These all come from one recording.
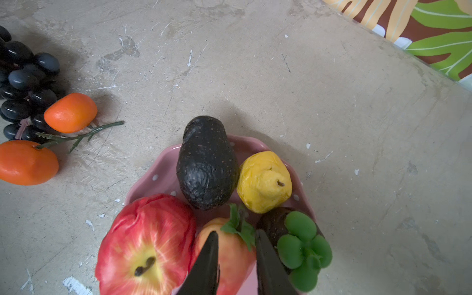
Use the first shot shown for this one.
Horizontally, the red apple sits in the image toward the left.
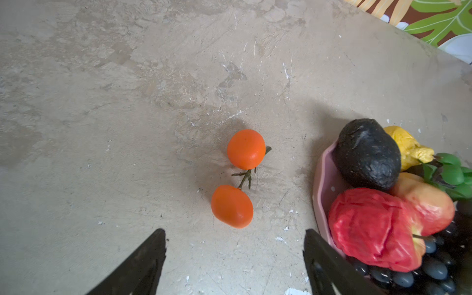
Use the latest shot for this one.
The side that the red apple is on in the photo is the right.
